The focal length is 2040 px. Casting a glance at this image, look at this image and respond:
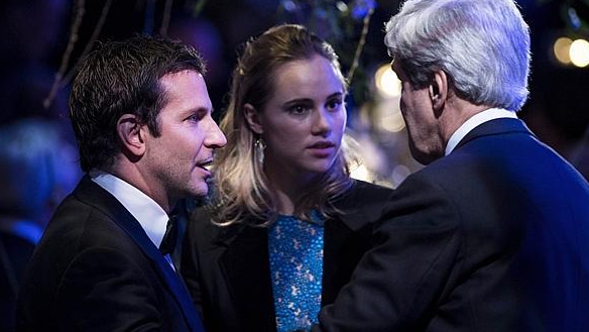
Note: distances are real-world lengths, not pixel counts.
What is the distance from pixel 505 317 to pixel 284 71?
2169mm

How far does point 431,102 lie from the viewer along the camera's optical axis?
16.4 feet

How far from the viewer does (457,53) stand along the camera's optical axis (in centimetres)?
484

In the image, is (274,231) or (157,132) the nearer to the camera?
(157,132)

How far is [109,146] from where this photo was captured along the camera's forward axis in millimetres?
5040

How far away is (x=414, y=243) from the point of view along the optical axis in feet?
15.1

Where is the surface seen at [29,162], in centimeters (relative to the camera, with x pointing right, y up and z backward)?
(-103, 1, -798)

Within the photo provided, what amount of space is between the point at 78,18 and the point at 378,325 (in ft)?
7.12

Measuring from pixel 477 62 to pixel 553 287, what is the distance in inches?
23.5

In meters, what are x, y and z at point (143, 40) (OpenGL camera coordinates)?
(-0.39, 0.32, -5.23)

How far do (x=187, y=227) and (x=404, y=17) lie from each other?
1857 mm

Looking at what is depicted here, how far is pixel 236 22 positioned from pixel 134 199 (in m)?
5.76

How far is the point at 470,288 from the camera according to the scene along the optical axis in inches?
179

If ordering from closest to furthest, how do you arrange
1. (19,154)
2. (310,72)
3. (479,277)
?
(479,277) < (310,72) < (19,154)

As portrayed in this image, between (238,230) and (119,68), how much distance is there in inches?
64.3

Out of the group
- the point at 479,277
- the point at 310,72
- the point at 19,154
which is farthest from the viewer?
the point at 19,154

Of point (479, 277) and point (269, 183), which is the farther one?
point (269, 183)

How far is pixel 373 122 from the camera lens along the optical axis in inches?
441

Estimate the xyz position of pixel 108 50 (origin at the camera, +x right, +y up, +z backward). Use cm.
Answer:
(-47, 29, -514)

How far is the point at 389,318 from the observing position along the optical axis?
468 cm

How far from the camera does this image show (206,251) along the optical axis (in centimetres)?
652

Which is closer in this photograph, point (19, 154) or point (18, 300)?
point (18, 300)

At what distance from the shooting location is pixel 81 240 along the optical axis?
457cm
